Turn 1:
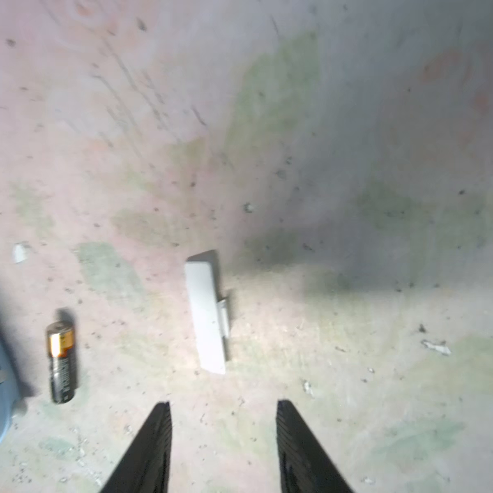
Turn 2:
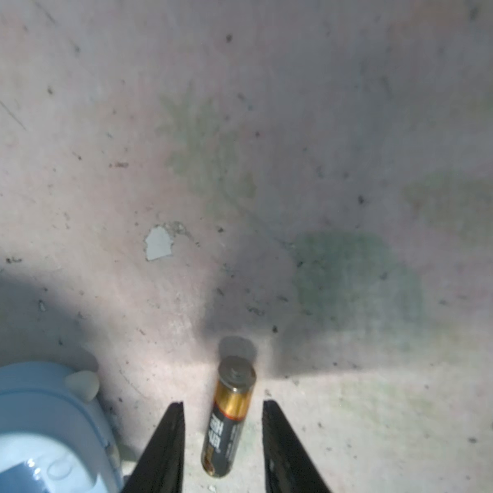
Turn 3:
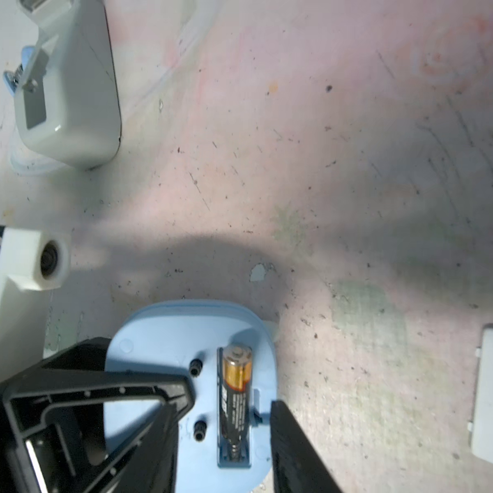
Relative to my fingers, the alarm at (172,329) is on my left.
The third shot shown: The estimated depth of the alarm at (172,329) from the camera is 0.13 m.
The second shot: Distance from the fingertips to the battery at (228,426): 0.01 m.
